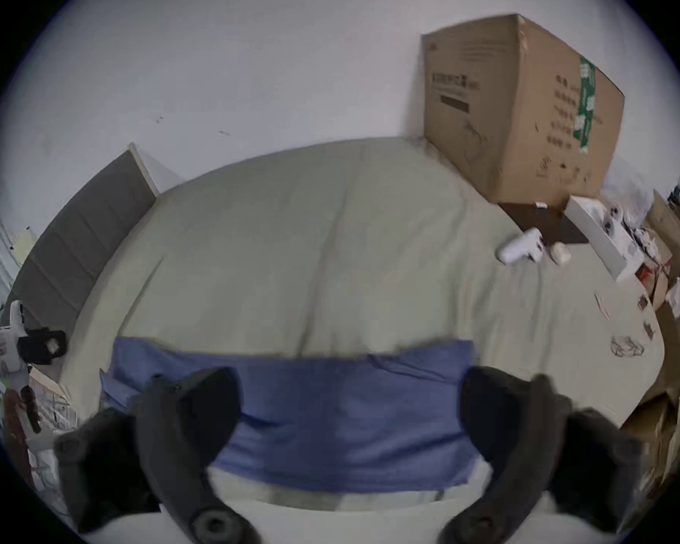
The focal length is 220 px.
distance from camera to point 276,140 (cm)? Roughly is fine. about 87 cm
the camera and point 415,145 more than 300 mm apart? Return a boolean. true
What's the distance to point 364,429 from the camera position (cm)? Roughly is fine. about 21 cm
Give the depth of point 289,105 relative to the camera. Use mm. about 748 mm
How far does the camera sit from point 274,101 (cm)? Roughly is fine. about 73 cm
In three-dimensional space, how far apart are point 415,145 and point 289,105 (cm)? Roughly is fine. about 57 cm
